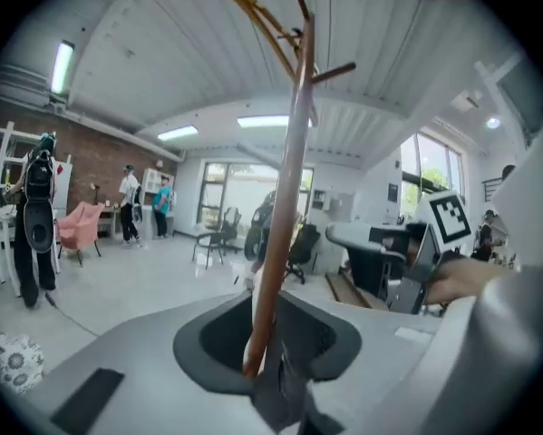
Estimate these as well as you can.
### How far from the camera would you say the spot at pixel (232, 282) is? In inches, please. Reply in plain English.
The camera sees the spot at pixel (232, 282) at a depth of 76.9 in.

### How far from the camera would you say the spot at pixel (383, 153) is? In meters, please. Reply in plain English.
From where the picture was taken, the spot at pixel (383, 153) is about 2.278 m away.

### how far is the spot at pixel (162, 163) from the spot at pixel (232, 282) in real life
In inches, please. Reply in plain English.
From the spot at pixel (232, 282) to the spot at pixel (162, 163) it is 160.2 in.

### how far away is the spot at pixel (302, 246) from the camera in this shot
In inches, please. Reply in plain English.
In camera coordinates, the spot at pixel (302, 246) has a depth of 102.9 in.

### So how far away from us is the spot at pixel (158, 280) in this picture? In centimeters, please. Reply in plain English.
From the viewpoint of this photo, the spot at pixel (158, 280) is 148.6 cm away.

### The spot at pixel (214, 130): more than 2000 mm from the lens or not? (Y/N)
Y

